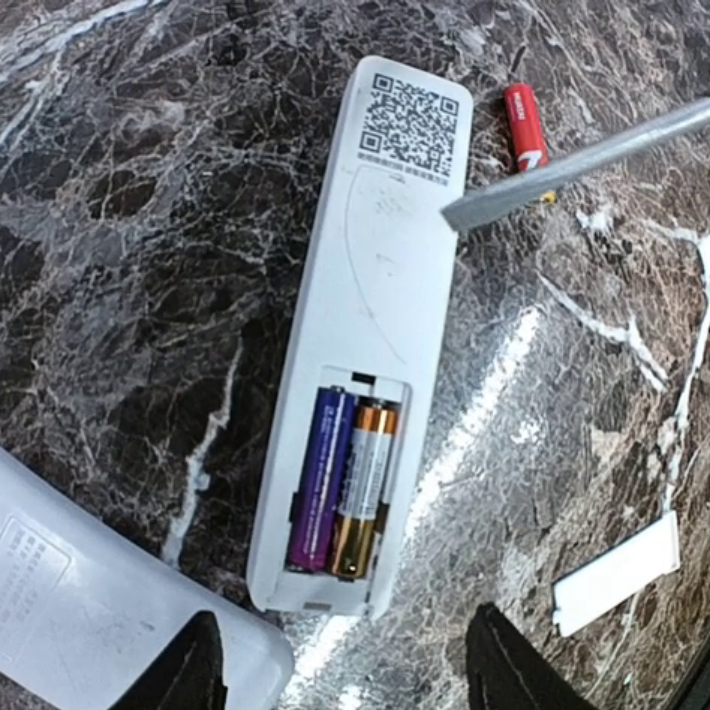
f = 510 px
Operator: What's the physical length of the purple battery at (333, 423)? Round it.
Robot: 0.04 m
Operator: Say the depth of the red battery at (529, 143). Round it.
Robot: 0.15 m
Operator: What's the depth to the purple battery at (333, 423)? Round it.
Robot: 0.12 m
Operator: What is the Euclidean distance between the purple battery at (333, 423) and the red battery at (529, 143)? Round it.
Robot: 0.11 m
